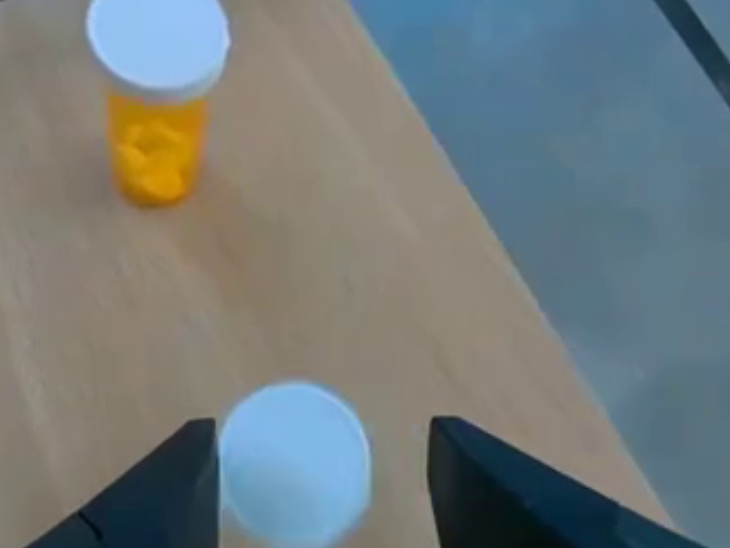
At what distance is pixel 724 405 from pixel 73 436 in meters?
1.472

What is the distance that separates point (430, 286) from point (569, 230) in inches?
51.50

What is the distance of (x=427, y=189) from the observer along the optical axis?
0.696 feet

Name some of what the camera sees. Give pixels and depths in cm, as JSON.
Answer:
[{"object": "orange bottle", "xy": [156, 113], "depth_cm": 14.9}, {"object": "white-capped bottle", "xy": [297, 468], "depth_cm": 11.5}]

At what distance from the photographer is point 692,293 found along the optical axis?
58.61 inches

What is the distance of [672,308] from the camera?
146.3 centimetres

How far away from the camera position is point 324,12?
0.724 ft

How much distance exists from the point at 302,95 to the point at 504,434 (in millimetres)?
109

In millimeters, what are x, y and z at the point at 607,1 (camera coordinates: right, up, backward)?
(510, 582, -1683)

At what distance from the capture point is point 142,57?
0.132m

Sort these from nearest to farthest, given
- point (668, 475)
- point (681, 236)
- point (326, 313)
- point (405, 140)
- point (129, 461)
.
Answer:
point (129, 461), point (326, 313), point (405, 140), point (668, 475), point (681, 236)

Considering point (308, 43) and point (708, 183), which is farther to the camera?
point (708, 183)

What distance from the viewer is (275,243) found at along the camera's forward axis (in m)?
0.193

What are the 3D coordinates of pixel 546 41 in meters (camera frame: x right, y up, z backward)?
(0.366, 0.476, -1.598)

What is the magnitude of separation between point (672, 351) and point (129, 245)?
55.41 inches

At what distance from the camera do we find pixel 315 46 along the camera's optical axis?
0.217 m

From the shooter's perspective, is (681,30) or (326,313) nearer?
(326,313)

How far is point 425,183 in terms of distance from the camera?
0.213 metres
